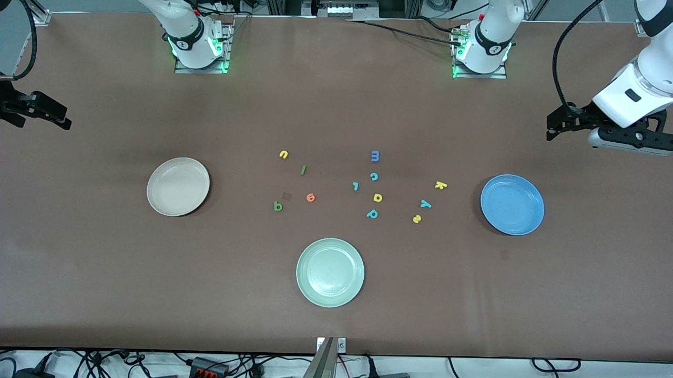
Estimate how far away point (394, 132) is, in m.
1.186
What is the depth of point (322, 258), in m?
1.037
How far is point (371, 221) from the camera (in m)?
1.079
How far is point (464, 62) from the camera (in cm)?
127.0
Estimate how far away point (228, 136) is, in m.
1.178
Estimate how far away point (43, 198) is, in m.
1.108
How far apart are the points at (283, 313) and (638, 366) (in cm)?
100.7
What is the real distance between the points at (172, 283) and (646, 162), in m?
1.576
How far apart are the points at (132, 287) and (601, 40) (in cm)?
184.9
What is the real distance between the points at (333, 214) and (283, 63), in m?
0.606
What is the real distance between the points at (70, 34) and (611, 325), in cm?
208.6
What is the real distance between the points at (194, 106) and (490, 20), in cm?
102.3
